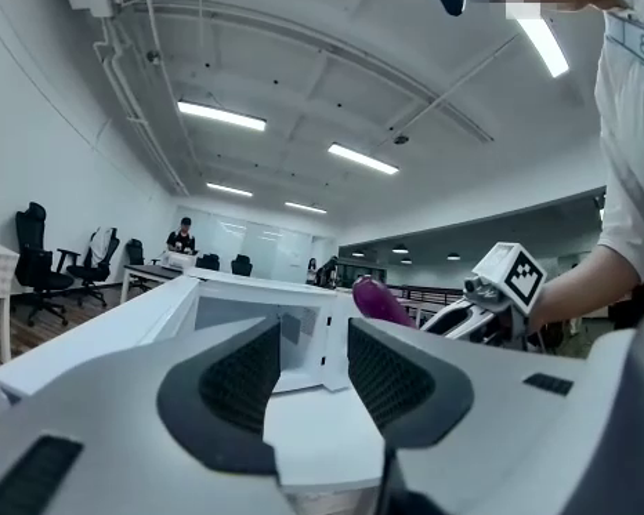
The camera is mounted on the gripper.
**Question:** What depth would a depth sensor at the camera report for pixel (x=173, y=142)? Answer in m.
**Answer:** Pixel (x=173, y=142) sits 3.76 m from the camera.

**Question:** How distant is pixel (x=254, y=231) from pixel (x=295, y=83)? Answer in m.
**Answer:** Straight-line distance, pixel (x=295, y=83) to pixel (x=254, y=231): 4.11 m.

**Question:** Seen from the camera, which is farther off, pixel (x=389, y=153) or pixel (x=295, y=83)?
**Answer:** Given pixel (x=389, y=153) and pixel (x=295, y=83), the farther one from the lens is pixel (x=389, y=153).

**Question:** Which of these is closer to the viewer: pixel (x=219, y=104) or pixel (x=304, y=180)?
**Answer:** Of the two, pixel (x=219, y=104) and pixel (x=304, y=180), the one nearest the camera is pixel (x=219, y=104).

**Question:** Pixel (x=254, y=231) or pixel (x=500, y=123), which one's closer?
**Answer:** The nearer to the camera, of pixel (x=500, y=123) and pixel (x=254, y=231), is pixel (x=500, y=123).

